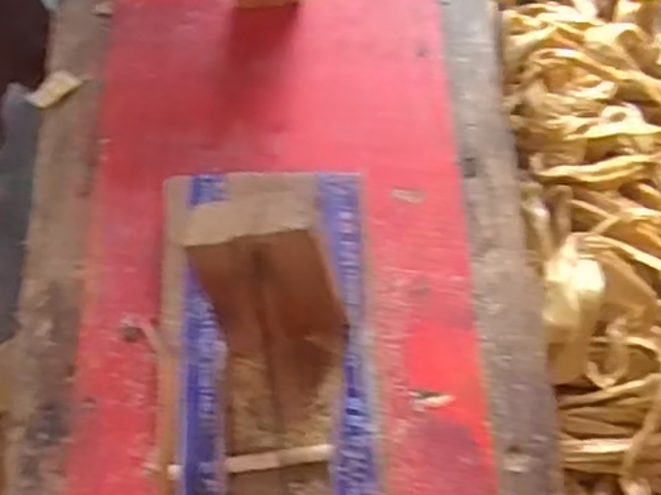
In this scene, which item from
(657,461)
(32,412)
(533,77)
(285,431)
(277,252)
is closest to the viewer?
(277,252)

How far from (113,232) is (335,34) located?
5.81 inches

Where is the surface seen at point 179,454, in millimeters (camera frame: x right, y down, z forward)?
(-56, 77, 304)

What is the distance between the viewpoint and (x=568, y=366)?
69.3 centimetres

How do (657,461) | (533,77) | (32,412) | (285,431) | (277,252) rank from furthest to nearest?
(533,77) > (657,461) > (32,412) > (285,431) > (277,252)

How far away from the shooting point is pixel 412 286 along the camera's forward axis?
1.156ft

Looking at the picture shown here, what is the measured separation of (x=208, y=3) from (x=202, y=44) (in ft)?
0.09

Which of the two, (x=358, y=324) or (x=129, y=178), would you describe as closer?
(x=358, y=324)

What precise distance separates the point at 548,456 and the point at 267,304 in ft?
0.44

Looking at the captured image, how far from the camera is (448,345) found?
13.55 inches

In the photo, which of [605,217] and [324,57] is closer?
[324,57]

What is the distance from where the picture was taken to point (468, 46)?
0.41m

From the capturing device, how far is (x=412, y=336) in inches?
13.63

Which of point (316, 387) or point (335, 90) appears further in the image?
point (335, 90)

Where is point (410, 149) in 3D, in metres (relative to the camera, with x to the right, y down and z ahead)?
(0.038, -0.047, 0.382)

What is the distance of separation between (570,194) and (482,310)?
16.41 inches

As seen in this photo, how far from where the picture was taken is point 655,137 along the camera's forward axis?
812mm

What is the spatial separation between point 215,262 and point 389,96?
159mm

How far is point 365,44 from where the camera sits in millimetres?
406

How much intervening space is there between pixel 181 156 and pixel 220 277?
12.0 centimetres

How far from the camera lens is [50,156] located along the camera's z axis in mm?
395

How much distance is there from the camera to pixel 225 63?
401 millimetres

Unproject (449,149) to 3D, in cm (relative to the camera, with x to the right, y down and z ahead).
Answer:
(5.7, -4.7, 38.3)
